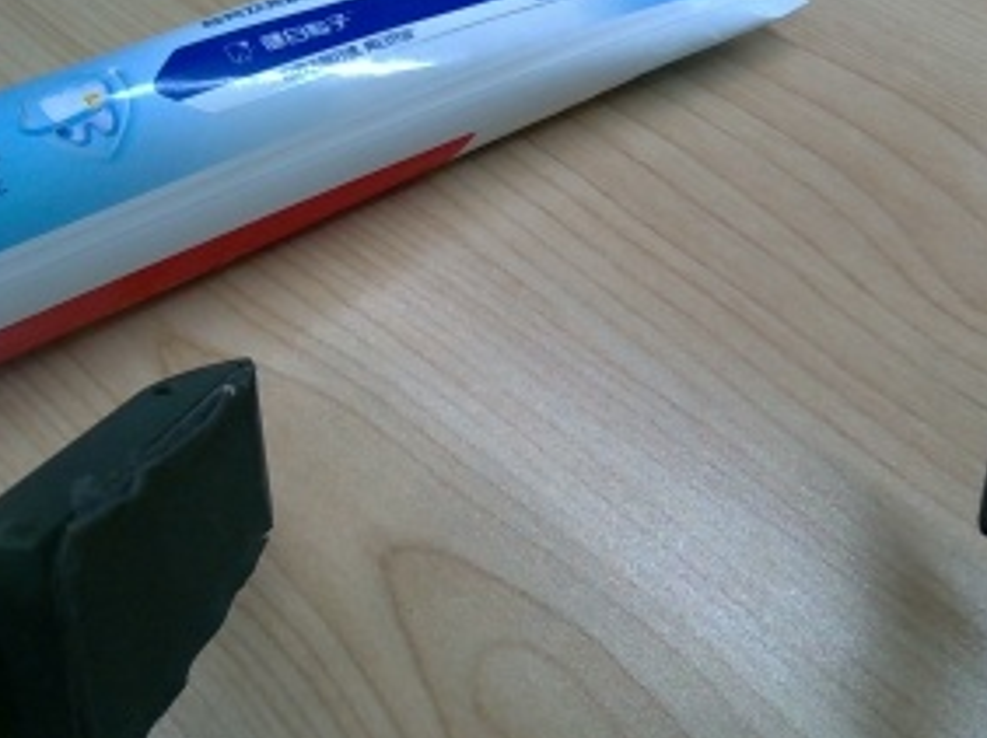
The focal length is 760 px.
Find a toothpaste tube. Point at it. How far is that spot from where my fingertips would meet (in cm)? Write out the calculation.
Where the fingertips would meet: at (615, 386), depth ≈ 11.2 cm
Toothpaste tube: at (33, 208), depth ≈ 11.1 cm
Forward = object depth − fingertip depth = 11.1 − 11.2 = -0.1 cm
Right of the fingertips ≈ -8.5 cm
Down from the fingertips ≈ -2.6 cm
Distance = √(forward² + right² + down²) = √((-0.1)² + (-8.5)² + (-2.6)²) = 8.9 cm
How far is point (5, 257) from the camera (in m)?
0.110
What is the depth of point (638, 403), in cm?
12.3
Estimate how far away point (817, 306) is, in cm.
13.1
